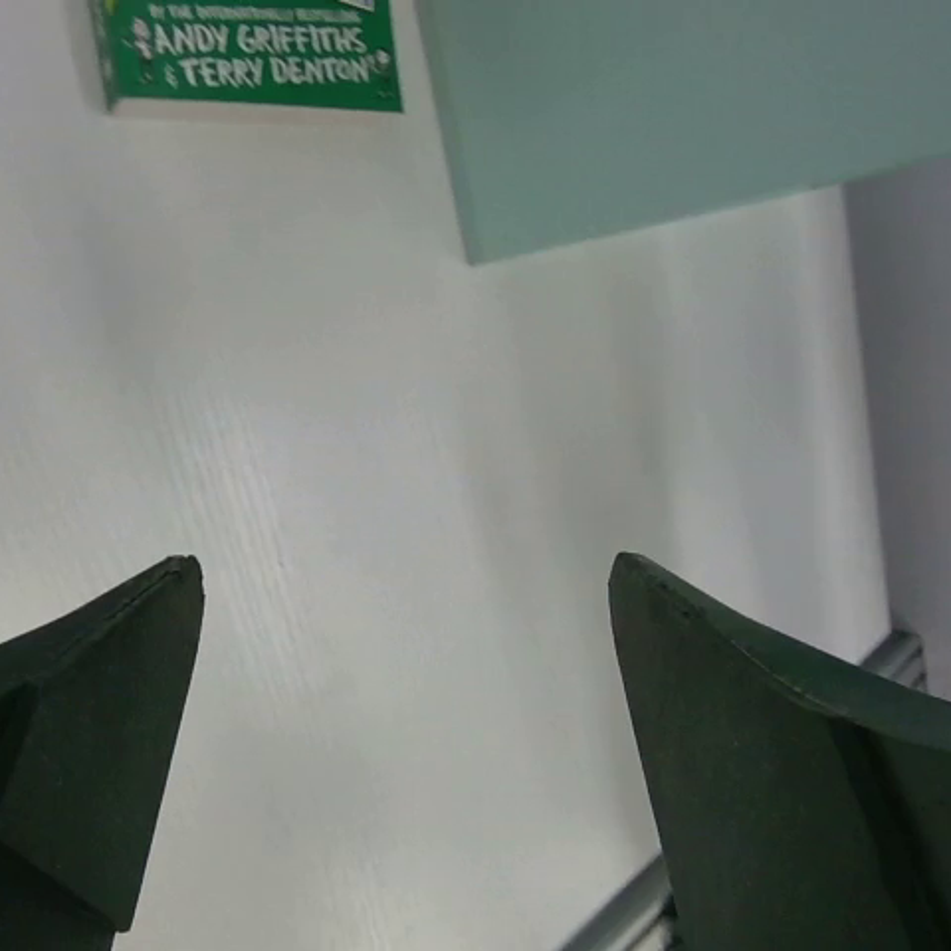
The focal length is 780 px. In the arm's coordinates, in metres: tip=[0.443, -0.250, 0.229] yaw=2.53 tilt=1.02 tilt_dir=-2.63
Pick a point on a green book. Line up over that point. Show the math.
Green book: at (232, 58)
Going straight down, the gripper lands at: (123, 525)
Gap right in the picture ~ 0.034 m
Gap up in the picture ~ 0.189 m
Picture right, in the arm's axes = (cos(yaw), sin(yaw)) = (cos(2.53), sin(2.53)) = (-0.819, 0.574)
Picture up, in the arm's axes = (-sin(yaw), cos(yaw)) = (-0.574, -0.819)
Move = gap right * picture right + gap up * picture up = 0.034 * (-0.819, 0.574) + 0.189 * (-0.574, -0.819) = (-0.136, -0.135) m
New position = tip + move = (0.443, -0.250) + (-0.136, -0.135) = (0.307, -0.385) m
Length of the move = sqrt((-0.136)**2 + (-0.135)**2) = 0.192 m
Lined up before the move (within 0.02 m)? 0.192 >= 0.02, so no
